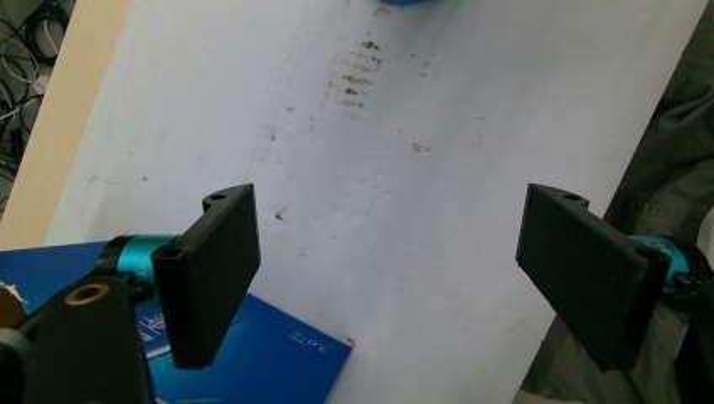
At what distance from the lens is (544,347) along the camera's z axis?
0.342m

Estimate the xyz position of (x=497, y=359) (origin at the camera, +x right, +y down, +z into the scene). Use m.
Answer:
(0.121, 0.136, 0.315)

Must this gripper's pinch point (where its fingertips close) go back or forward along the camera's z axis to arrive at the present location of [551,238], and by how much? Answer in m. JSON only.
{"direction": "back", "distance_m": 0.019}

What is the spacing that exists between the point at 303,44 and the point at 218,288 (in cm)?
31.4

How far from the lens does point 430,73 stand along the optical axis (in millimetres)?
324

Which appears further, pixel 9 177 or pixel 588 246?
pixel 9 177

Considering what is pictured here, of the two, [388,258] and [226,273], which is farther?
[388,258]

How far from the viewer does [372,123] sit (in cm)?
33.4

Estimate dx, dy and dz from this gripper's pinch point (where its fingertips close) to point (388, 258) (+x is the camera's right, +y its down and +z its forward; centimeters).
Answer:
(1.8, 4.4, 21.9)

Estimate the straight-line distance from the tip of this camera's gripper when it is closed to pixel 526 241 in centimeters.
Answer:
4.4

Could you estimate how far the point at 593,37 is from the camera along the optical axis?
29.9 centimetres

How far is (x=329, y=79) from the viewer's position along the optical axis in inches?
13.45

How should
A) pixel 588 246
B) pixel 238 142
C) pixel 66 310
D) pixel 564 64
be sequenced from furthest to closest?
pixel 238 142, pixel 564 64, pixel 588 246, pixel 66 310

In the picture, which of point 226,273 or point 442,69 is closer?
point 226,273

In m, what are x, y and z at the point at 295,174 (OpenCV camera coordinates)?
(-0.059, -0.027, 0.349)

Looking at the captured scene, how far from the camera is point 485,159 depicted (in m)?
0.315

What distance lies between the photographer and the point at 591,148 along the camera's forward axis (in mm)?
300

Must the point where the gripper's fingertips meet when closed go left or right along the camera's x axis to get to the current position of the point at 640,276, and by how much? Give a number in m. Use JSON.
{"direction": "right", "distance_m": 0.043}

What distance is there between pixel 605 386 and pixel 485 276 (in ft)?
0.511

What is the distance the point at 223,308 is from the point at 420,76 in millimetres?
290

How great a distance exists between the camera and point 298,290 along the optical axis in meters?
0.349

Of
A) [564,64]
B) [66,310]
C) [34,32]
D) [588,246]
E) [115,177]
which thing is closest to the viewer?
[66,310]

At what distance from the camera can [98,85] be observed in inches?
15.74

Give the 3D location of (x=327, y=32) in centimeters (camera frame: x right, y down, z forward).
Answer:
(-2.8, -15.9, 34.2)

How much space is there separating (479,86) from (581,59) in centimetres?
8.4

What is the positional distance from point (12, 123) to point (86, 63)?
1.133 m

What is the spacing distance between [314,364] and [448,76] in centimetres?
26.6
